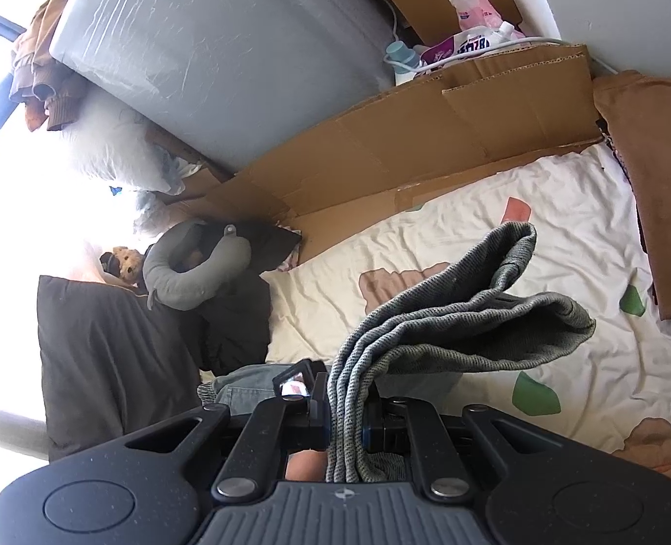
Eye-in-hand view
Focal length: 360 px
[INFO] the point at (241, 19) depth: 47.8 centimetres
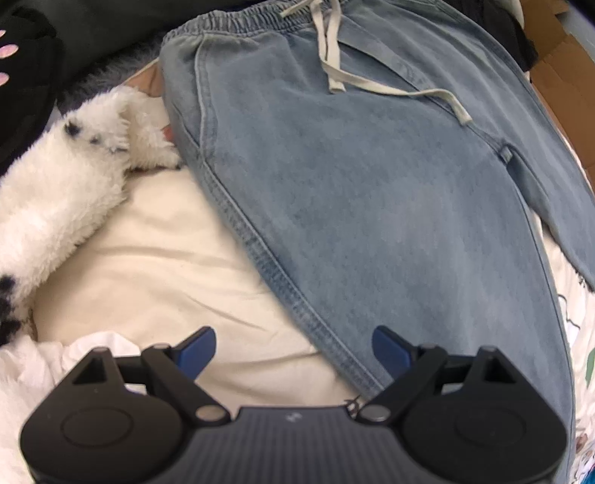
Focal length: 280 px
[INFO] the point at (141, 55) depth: 22.7 centimetres
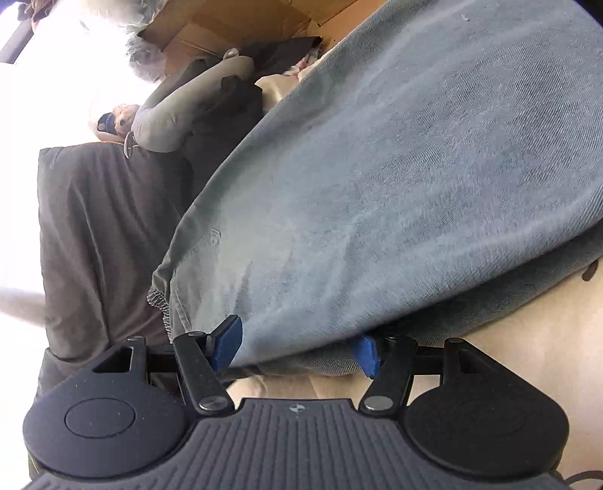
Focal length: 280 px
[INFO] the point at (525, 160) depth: 9.4 centimetres
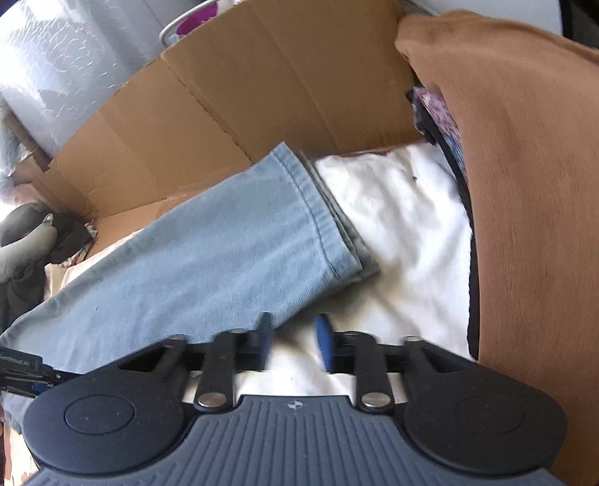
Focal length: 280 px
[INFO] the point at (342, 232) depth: 23.2 centimetres
